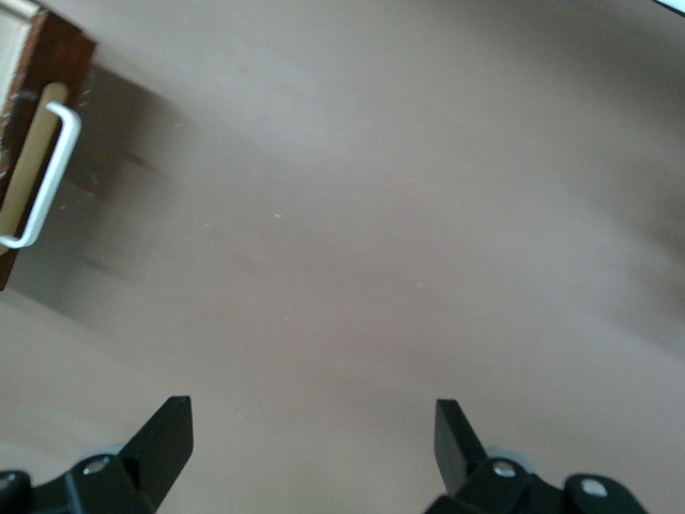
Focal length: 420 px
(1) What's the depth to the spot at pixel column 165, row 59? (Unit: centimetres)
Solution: Approximately 57 centimetres.
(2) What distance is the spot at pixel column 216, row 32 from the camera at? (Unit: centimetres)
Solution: Approximately 56 centimetres.
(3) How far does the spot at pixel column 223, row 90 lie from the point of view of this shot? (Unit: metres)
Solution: Approximately 0.57 metres.
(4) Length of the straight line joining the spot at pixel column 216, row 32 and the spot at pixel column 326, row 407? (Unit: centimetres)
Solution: Approximately 55 centimetres.
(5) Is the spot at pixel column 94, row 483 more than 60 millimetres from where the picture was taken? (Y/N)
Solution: Y.
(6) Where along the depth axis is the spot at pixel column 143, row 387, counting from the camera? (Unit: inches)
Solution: Approximately 25 inches.
